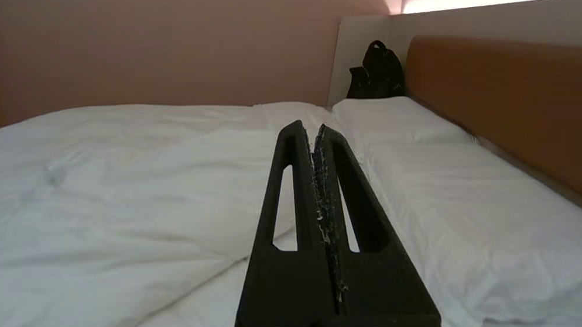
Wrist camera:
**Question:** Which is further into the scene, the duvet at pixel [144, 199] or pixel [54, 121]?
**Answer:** pixel [54, 121]

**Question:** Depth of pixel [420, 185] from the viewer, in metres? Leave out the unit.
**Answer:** 0.93

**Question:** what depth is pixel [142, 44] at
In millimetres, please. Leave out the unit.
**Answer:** 2583

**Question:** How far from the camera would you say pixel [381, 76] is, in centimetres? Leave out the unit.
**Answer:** 214

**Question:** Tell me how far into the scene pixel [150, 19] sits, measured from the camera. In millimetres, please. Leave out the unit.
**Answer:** 2521

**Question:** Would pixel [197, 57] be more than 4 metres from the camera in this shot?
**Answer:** no

